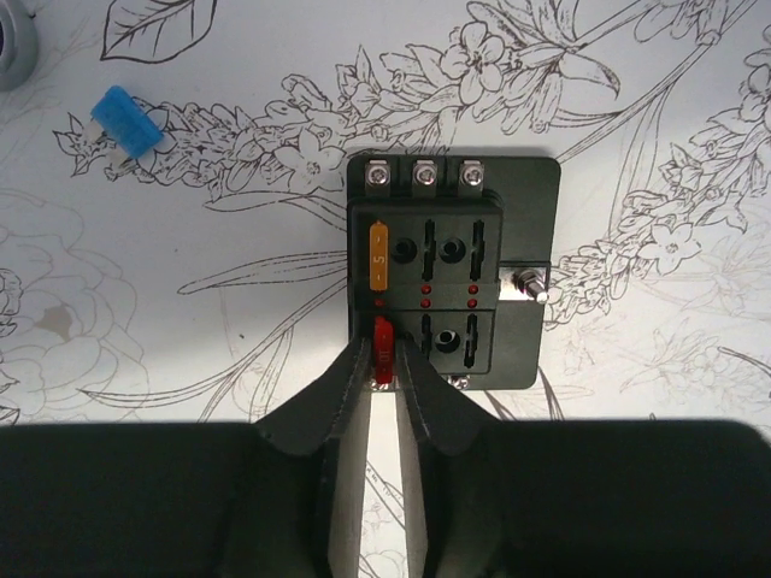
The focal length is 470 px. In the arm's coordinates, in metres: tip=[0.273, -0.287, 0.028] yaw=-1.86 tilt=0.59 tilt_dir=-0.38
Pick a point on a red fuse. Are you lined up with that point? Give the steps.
Red fuse: at (383, 330)
Going straight down, the gripper lands at: (366, 347)
Error right in the image ~ 0.005 m
Error up in the image ~ 0.006 m
Image right, in the arm's axes = (cos(yaw), sin(yaw)) = (cos(-1.86), sin(-1.86)) = (-0.285, -0.958)
Image up, in the arm's axes = (-sin(yaw), cos(yaw)) = (0.958, -0.285)
Move = error right * image right + error up * image up = 0.005 * (-0.285, -0.958) + 0.006 * (0.958, -0.285) = (0.004, -0.006) m
Goal = tip + move = (0.273, -0.287) + (0.004, -0.006) = (0.277, -0.293) m
Length of the move = sqrt(0.004**2 + (-0.006)**2) = 0.007 m
Lined up (within 0.02 m)? 0.007 < 0.02, so yes
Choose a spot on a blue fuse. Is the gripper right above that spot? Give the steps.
Blue fuse: at (118, 117)
Going straight down, the gripper lands at: (366, 347)
Error right in the image ~ -0.076 m
Error up in the image ~ 0.070 m
Image right, in the arm's axes = (cos(yaw), sin(yaw)) = (cos(-1.86), sin(-1.86)) = (-0.285, -0.958)
Image up, in the arm's axes = (-sin(yaw), cos(yaw)) = (0.958, -0.285)
Move = error right * image right + error up * image up = -0.076 * (-0.285, -0.958) + 0.070 * (0.958, -0.285) = (0.089, 0.053) m
Goal = tip + move = (0.273, -0.287) + (0.089, 0.053) = (0.362, -0.234) m
Length of the move = sqrt(0.089**2 + 0.053**2) = 0.104 m
Lined up (within 0.02 m)? 0.104 >= 0.02, so no
